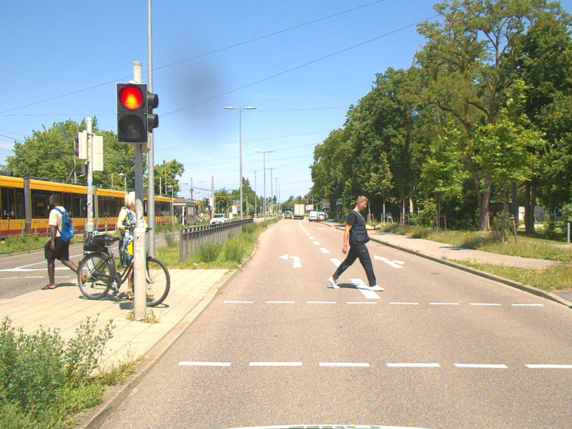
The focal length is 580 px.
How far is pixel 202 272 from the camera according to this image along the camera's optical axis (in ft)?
45.0

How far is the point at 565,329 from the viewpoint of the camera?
25.0ft

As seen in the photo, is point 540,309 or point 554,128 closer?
point 540,309

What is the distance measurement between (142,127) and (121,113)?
0.31 meters

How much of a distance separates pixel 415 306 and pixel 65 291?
646 centimetres

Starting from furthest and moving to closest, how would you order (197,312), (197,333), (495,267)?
(495,267)
(197,312)
(197,333)

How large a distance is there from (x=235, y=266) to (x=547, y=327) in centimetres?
852

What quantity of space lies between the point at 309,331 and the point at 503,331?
251 cm

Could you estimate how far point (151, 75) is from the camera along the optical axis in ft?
50.8

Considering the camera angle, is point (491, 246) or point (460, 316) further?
point (491, 246)

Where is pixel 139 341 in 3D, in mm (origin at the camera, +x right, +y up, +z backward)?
(-1653, -1371, -6610)

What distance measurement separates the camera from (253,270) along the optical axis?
15215mm

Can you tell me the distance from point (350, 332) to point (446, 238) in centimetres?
2101

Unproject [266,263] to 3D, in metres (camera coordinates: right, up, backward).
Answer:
(-0.59, -1.40, -17.49)

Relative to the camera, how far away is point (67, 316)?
7974mm

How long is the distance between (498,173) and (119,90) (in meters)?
17.0

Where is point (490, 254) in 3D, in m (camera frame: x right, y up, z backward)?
(6.89, -1.29, -19.27)

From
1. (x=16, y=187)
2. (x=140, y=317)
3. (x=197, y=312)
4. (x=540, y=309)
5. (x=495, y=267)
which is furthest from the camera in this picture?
(x=16, y=187)

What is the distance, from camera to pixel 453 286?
39.0ft

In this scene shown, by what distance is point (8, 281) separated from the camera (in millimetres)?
13628

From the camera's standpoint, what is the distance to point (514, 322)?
316 inches

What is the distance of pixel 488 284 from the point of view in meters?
12.4
